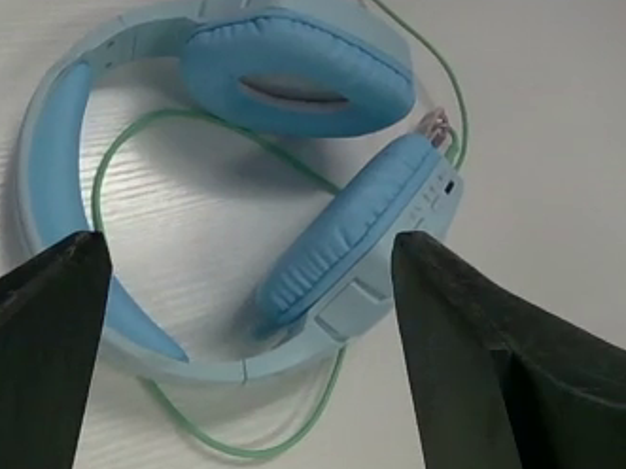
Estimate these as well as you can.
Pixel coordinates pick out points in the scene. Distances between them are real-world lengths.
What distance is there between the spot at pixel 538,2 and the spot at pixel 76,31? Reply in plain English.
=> roughly 350 mm
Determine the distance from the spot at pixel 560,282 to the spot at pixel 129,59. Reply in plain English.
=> 302 mm
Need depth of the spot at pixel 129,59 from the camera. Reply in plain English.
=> About 369 mm.
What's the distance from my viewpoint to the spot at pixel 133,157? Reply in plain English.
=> About 370 mm.
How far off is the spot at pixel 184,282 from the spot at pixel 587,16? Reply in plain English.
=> ~398 mm
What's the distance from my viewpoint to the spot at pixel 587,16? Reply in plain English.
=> 575 mm or so.
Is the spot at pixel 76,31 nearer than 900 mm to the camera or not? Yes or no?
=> yes
